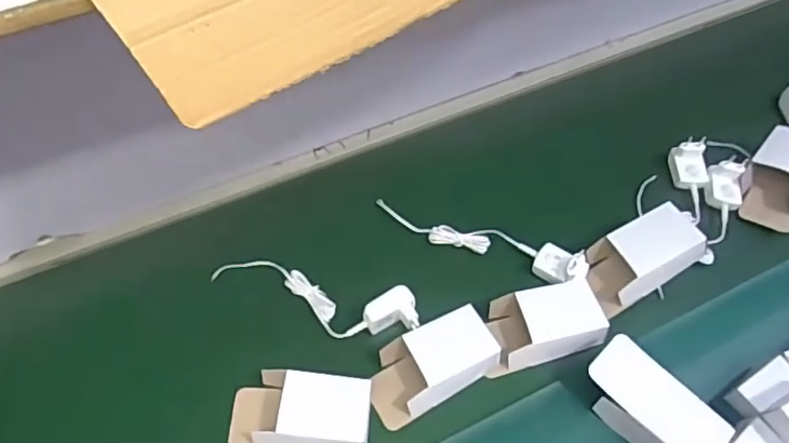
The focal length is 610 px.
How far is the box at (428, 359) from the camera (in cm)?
66.7
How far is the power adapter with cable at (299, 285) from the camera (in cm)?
71.3
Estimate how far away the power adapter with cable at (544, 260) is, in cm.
76.2
